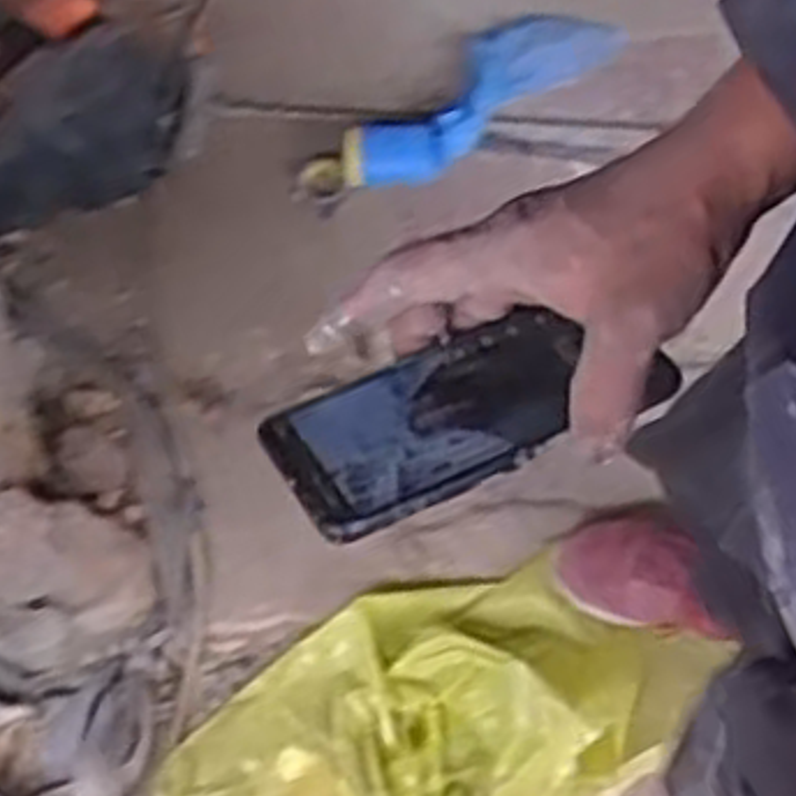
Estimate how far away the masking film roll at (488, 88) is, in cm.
167.3
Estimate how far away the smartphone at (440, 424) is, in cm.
58.4
